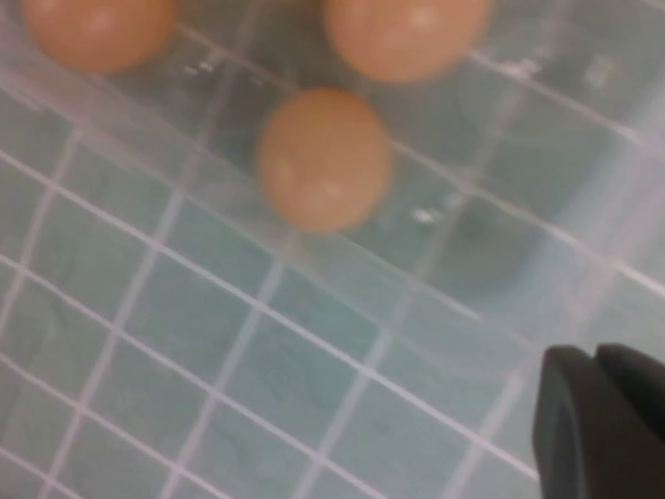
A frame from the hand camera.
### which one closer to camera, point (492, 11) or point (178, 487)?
point (492, 11)

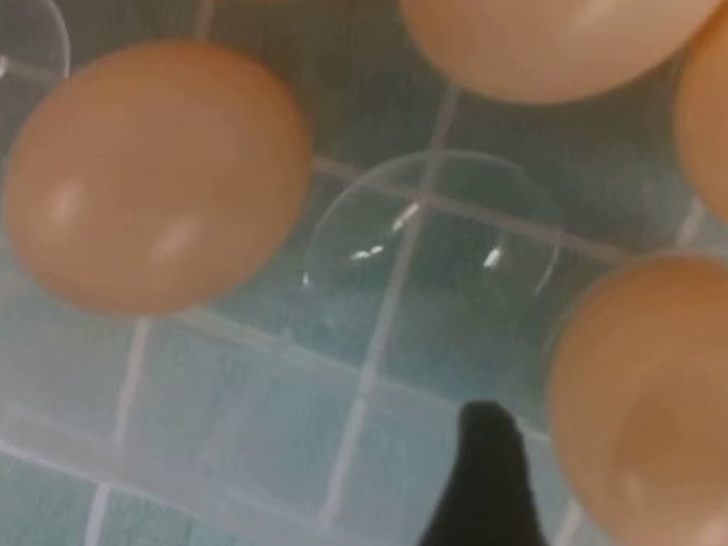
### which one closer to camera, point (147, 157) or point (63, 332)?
point (147, 157)

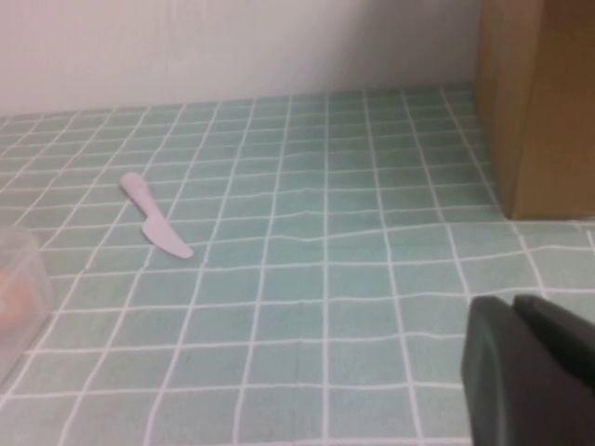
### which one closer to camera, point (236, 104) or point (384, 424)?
point (384, 424)

